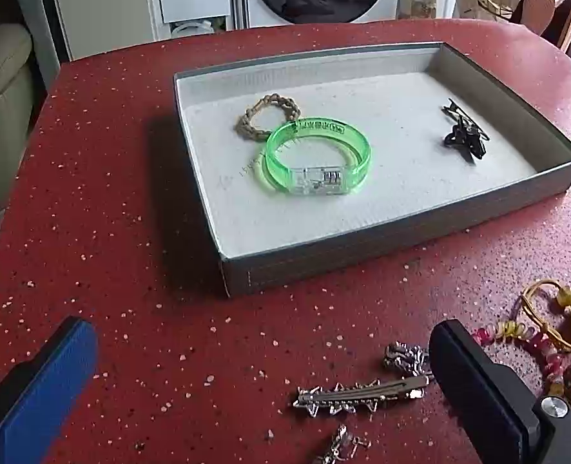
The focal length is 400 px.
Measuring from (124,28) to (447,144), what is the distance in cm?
94.7

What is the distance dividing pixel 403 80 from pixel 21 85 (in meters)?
0.960

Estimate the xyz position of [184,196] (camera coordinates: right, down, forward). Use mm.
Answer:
(-70, -24, 268)

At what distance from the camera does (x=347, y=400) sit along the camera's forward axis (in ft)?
0.564

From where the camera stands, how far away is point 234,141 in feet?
0.986

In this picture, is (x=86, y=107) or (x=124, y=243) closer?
(x=124, y=243)

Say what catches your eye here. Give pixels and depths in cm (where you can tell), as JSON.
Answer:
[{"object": "green bracelet", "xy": [315, 153]}, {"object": "braided brown bracelet", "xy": [267, 114]}, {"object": "grey tray", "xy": [386, 243], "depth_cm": 22.0}, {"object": "silver hair clip", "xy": [360, 397], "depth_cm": 17.1}]

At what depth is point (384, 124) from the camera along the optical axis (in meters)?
0.317

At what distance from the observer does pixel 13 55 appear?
0.716 meters

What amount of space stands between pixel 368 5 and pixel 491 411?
146.9cm

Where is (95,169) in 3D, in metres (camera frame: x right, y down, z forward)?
(-0.152, -0.049, 0.290)

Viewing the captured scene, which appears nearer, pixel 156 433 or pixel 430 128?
pixel 156 433

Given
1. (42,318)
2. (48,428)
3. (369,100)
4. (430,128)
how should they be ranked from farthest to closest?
(369,100) > (430,128) > (42,318) > (48,428)

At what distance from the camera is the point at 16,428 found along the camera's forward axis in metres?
0.061

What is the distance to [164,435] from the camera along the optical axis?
164 millimetres

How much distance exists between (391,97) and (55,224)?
0.308 metres

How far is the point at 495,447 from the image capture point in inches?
2.75

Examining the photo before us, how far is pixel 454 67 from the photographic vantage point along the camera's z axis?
371 mm
